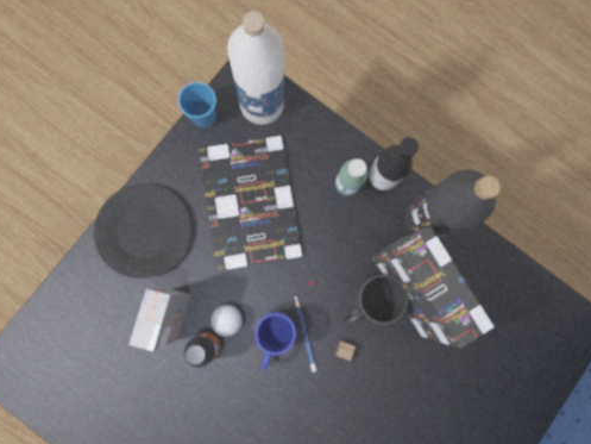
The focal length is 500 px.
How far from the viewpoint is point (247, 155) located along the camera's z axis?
0.988 meters

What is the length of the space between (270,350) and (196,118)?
1.449ft

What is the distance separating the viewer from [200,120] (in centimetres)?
94.9

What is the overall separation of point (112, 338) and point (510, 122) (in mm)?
1485

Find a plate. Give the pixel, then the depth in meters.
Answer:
(142, 231), 0.973 meters

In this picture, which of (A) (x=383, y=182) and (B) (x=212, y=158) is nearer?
(A) (x=383, y=182)

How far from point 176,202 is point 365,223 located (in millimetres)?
372

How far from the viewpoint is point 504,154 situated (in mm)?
1738

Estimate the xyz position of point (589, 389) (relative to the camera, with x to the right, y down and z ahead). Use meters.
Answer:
(0.547, 0.313, 0.916)

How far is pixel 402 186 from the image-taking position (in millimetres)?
1003

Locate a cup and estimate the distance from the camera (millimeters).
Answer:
[197,104], 1002 millimeters

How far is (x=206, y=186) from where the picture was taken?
0.978 meters

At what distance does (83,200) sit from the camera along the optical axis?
1.677m

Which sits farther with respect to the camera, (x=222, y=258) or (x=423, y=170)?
(x=423, y=170)

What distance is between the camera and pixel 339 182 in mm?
948

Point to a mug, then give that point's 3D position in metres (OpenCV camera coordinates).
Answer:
(377, 300), at (0.159, 0.153, 0.966)

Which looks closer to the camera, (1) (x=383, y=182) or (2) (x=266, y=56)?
(2) (x=266, y=56)

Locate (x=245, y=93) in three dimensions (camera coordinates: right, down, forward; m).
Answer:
(-0.087, -0.223, 0.872)

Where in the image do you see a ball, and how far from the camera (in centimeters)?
[226, 320], 90.2 centimeters

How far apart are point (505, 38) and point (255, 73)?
138.0 centimetres

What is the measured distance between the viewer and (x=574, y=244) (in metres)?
1.700
